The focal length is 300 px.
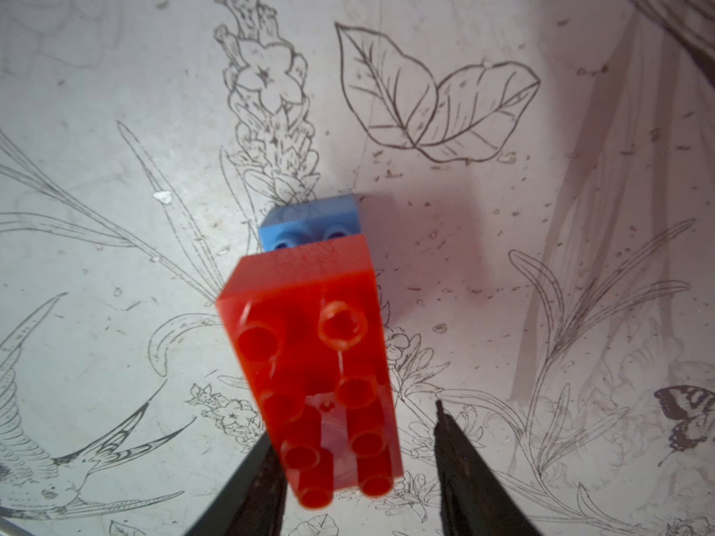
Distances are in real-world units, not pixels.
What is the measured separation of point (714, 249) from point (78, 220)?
0.822 feet

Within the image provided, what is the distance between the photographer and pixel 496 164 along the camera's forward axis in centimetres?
10.6

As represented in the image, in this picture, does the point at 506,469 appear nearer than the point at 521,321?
No

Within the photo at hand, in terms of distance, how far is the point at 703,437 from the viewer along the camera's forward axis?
0.567 ft

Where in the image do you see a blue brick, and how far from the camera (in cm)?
(313, 217), 9.4 cm

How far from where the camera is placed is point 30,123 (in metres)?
0.099

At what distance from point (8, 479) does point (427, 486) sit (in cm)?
24.0

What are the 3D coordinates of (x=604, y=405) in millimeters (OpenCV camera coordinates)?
(132, 69, 160)

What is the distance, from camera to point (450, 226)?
115 millimetres

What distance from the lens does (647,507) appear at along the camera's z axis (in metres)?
0.203

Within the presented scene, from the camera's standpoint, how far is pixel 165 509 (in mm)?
191

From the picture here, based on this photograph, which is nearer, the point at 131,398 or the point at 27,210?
the point at 27,210

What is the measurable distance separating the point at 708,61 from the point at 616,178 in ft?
0.126

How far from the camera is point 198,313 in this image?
131 mm

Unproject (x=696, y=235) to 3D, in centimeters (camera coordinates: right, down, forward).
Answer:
(13.7, -1.2, 11.9)

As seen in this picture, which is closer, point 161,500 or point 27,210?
point 27,210

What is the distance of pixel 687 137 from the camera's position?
103 millimetres

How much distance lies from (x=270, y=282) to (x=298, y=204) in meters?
0.054
